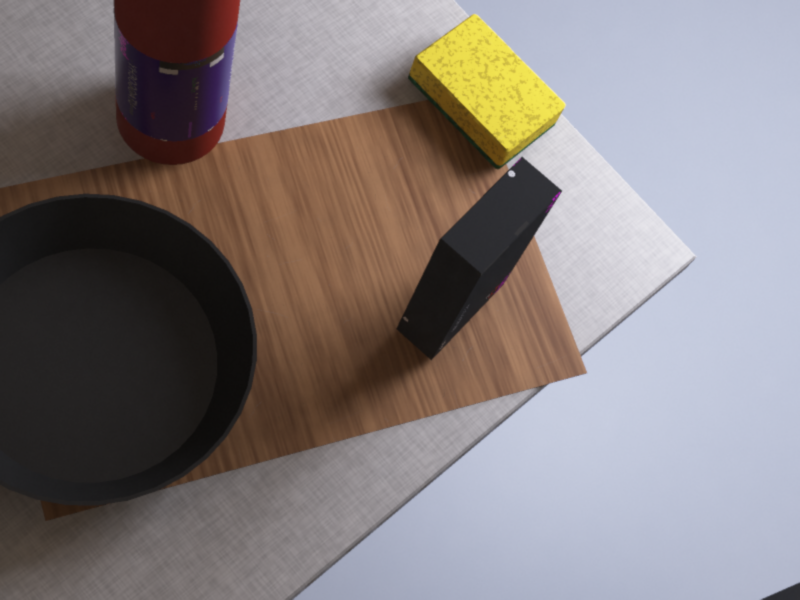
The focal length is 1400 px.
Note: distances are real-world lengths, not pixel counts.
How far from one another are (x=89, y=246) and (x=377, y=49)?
12.04 inches

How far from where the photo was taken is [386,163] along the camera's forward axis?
1161 millimetres

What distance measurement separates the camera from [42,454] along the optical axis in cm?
101.6

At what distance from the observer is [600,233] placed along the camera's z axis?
1173 mm

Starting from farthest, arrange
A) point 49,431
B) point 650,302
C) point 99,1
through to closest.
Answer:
point 650,302
point 99,1
point 49,431

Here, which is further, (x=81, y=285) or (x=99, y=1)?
(x=99, y=1)

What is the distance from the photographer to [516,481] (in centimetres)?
176.7

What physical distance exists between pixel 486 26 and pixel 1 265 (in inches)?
17.61

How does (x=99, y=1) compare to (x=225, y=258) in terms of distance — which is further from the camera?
(x=99, y=1)

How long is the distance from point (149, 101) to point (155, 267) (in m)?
0.131

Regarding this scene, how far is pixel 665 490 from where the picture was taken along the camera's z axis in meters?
1.797

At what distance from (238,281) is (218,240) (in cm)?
7.1

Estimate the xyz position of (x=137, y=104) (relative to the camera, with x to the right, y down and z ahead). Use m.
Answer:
(-0.197, -0.147, 1.052)

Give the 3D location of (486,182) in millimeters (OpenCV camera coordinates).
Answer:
(72, -98, 1171)

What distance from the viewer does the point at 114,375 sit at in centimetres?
104.8

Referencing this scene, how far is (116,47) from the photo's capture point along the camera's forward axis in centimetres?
102.0

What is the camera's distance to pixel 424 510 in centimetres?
173.1

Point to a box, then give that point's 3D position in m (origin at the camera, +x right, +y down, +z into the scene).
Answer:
(477, 257), at (0.052, -0.029, 0.948)
